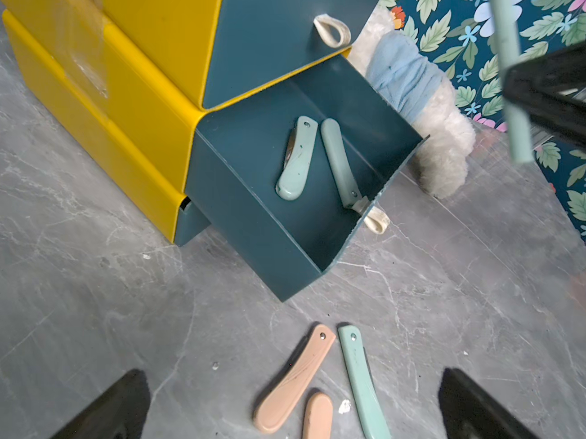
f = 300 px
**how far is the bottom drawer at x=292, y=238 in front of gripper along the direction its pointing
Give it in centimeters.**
About 7.9 cm

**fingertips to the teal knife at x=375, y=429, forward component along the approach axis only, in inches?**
About 3.5 in

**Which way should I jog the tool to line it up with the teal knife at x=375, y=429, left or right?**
Right

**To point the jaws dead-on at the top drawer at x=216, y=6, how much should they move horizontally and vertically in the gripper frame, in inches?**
1.3 in to the left; 4.0 in up

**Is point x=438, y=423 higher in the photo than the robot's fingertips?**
No

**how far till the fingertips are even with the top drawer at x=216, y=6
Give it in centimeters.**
About 7.6 cm

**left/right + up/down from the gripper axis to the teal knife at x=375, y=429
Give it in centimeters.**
6.6 cm to the right; 18.5 cm down

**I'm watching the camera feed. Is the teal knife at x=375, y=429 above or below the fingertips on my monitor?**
Below

